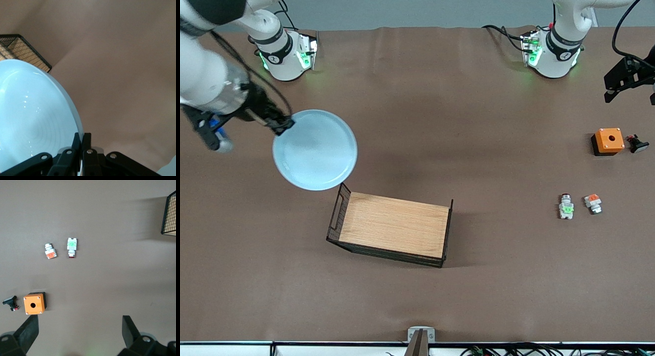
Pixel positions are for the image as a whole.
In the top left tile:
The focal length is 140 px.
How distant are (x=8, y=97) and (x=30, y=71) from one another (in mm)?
55

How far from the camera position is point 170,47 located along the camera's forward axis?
0.517m

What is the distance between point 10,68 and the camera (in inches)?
6.54

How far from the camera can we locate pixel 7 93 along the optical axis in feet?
0.615

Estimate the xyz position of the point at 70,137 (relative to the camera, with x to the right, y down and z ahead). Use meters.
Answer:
(-0.019, 0.054, 0.154)

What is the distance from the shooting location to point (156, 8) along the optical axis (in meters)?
0.467

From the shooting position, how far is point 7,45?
1.459ft

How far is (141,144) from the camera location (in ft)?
2.259

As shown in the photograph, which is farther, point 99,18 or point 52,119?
point 99,18

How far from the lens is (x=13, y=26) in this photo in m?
0.482

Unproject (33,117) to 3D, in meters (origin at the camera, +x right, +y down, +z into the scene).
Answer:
(-0.066, 0.036, 0.173)

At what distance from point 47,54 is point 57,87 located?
41.3 cm

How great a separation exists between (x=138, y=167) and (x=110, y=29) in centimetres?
47.4

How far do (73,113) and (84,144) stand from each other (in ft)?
0.100

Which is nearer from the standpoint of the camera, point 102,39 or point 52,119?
point 52,119

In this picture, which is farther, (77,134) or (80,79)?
(80,79)

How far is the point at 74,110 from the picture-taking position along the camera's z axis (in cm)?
14.0

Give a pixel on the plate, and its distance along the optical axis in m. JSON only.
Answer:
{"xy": [25, 117], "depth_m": 0.179}
